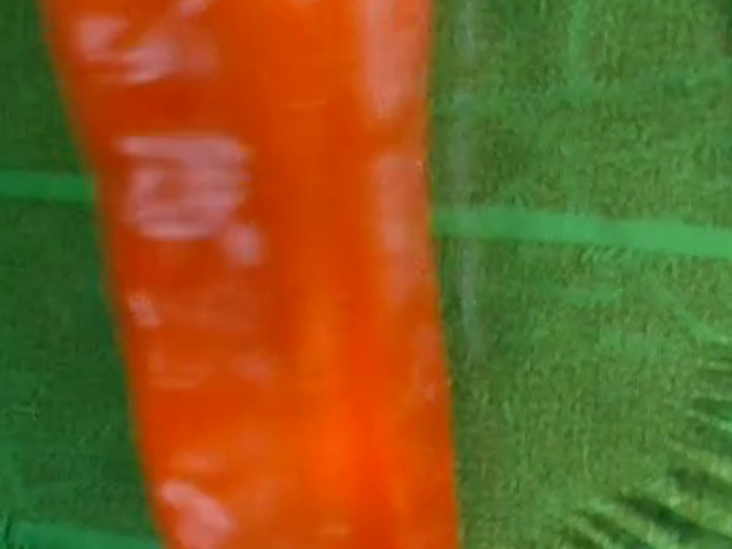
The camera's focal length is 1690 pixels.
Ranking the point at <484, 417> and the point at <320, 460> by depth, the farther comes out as the point at <484, 417>.
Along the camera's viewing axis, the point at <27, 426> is 7.3 inches out.
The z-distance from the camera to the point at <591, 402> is 6.7 inches.
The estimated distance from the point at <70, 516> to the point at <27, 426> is 0.4 inches.
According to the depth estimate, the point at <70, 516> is 7.3 inches from the camera.
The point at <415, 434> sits 5.6 inches from the camera.
